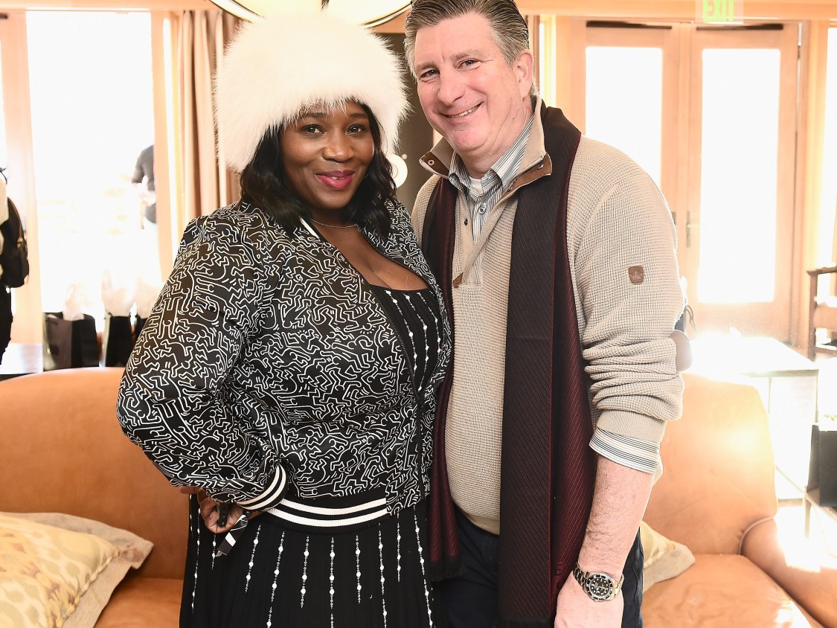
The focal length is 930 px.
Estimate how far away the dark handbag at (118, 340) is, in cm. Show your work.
Edge pixels: (120, 316), (117, 367)
Physical size ≈ 18.8 cm
Apparent size = √((120 − 117)² + (367 − 316)²) = 51 px
Depth = focal length × physical size / apparent size = 930 × 18.8 / 51 = 342.8 cm
